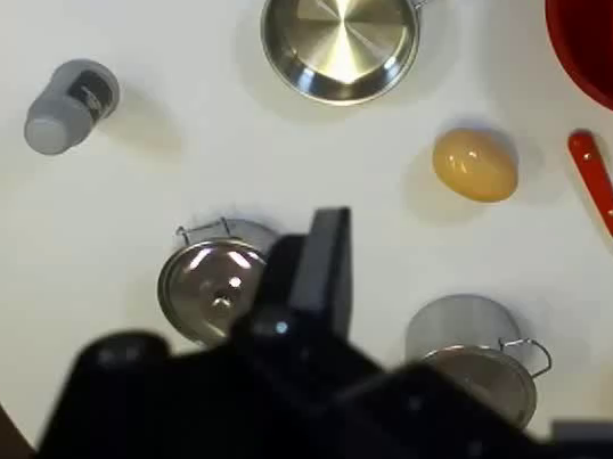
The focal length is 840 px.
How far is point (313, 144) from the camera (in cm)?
59.9
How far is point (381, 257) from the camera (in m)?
0.639
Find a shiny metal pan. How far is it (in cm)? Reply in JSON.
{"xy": [343, 30], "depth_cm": 55.3}
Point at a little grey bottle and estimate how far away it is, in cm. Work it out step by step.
Position in the image: (72, 107)
Edge pixels: (47, 85), (91, 131)
Span in the image = sqrt((91 - 47)**2 + (131 - 85)**2) = 64 px
Actual span ~ 4.3 cm
Distance = focal length * actual span / span in the image = 840 * 4.3 / 64 = 56.4 cm
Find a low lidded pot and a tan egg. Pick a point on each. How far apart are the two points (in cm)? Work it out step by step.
Low lidded pot: pixel (209, 295), depth ~ 61.2 cm
Tan egg: pixel (474, 166), depth ~ 55.5 cm
Offset in the image plane ~ 21.3 cm
Depth offset = 61.2 - 55.5 = 5.7 cm
Total distance = sqrt(offset in the image plane**2 + depth offset**2) = sqrt(21.3**2 + 5.7**2) = 22.0 cm
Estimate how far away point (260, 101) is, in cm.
58.5
